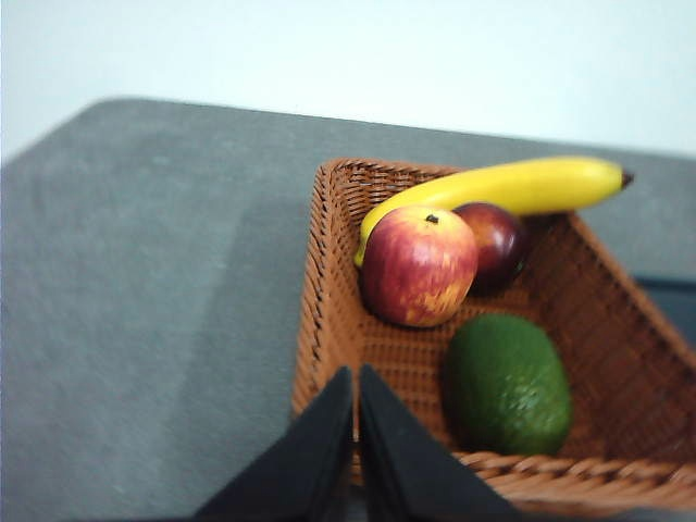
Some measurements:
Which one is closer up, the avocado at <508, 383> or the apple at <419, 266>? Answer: the avocado
